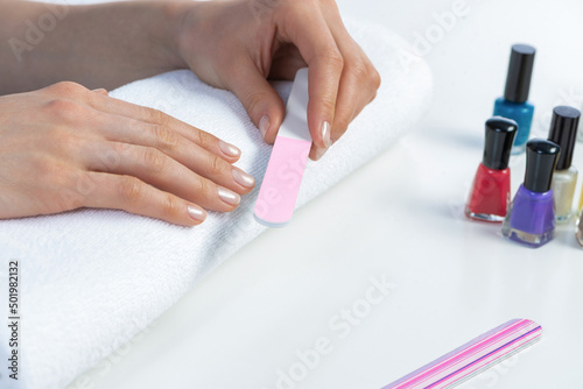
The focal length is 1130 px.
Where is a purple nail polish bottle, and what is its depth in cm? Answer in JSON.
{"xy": [534, 197], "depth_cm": 61.7}
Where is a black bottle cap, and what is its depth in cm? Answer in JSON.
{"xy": [519, 72], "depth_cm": 70.1}
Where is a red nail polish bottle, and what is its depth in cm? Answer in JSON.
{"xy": [493, 172], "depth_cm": 64.1}
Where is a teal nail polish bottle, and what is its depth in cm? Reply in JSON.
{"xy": [518, 94], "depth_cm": 71.0}
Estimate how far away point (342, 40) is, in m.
0.656
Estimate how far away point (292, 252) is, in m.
0.628
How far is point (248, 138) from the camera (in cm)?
62.9
